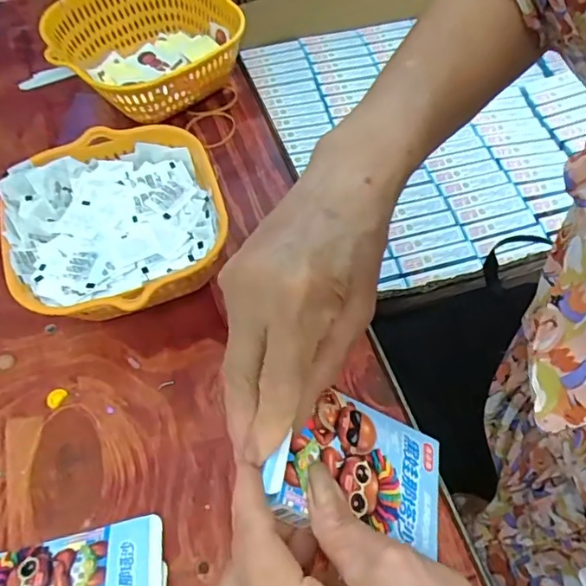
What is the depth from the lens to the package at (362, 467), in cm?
26.5
